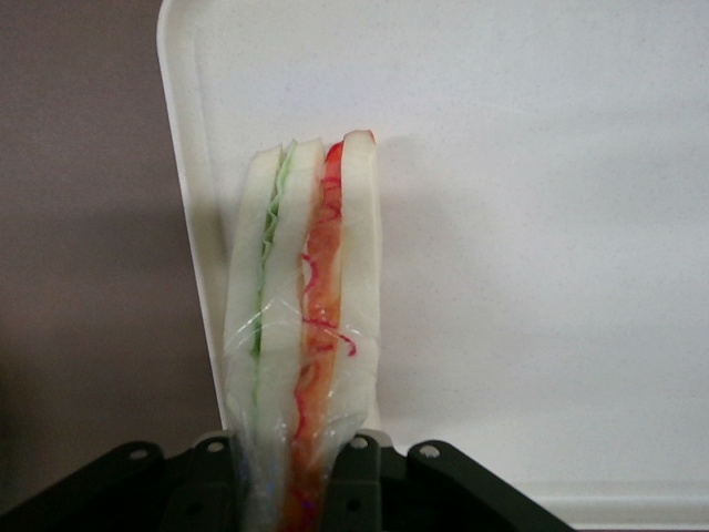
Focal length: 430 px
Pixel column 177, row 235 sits 20.6 cm from the camera.
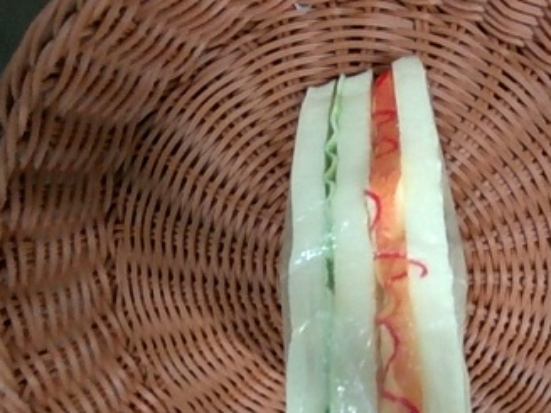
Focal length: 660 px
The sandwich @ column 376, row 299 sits 18.6 cm from the camera.
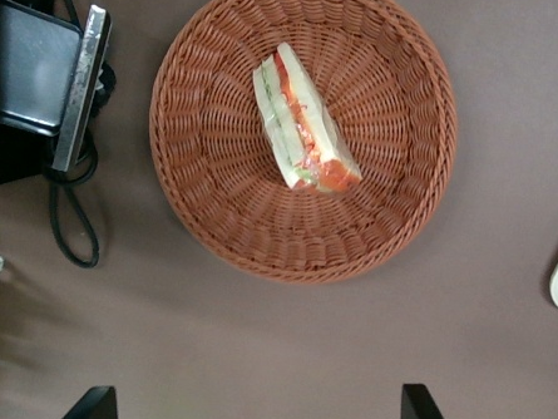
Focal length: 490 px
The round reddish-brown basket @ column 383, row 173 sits 50.1 cm from the camera.
